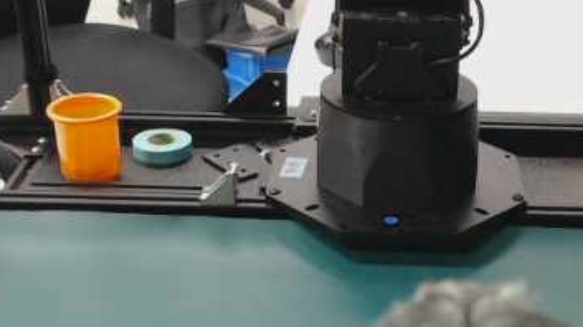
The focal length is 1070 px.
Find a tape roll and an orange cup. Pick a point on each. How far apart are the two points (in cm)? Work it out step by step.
Tape roll: pixel (159, 146), depth ≈ 89.9 cm
Orange cup: pixel (83, 132), depth ≈ 82.5 cm
Difference across the image ≈ 4.4 cm
Depth difference = 89.9 - 82.5 = 7.4 cm
Total distance = √(difference across the image² + depth difference²) = √(4.4² + 7.4²) = 8.6 cm
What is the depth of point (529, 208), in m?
0.806
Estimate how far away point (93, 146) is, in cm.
83.3
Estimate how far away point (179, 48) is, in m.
1.823
